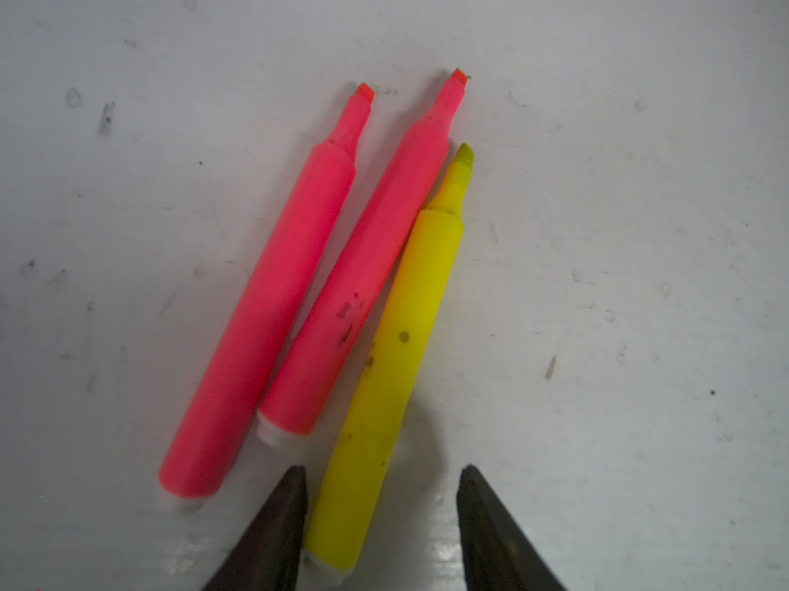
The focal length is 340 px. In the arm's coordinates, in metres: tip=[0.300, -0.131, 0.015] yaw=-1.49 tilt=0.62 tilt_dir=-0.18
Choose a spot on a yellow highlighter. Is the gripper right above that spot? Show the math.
Yellow highlighter: at (338, 524)
Spot straight below the gripper: (378, 484)
Error right in the image ~ -0.012 m
Error up in the image ~ -0.005 m
Image right, in the arm's axes = (cos(yaw), sin(yaw)) = (cos(-1.49), sin(-1.49)) = (0.081, -0.997)
Image up, in the arm's axes = (-sin(yaw), cos(yaw)) = (0.997, 0.081)
Move = error right * image right + error up * image up = -0.012 * (0.081, -0.997) + (-0.005) * (0.997, 0.081) = (-0.006, 0.012) m
New position = tip + move = (0.300, -0.131) + (-0.006, 0.012) = (0.294, -0.119) m
Length of the move = sqrt((-0.006)**2 + 0.012**2) = 0.013 m
Lined up (within 0.02 m)? 0.013 < 0.02, so yes
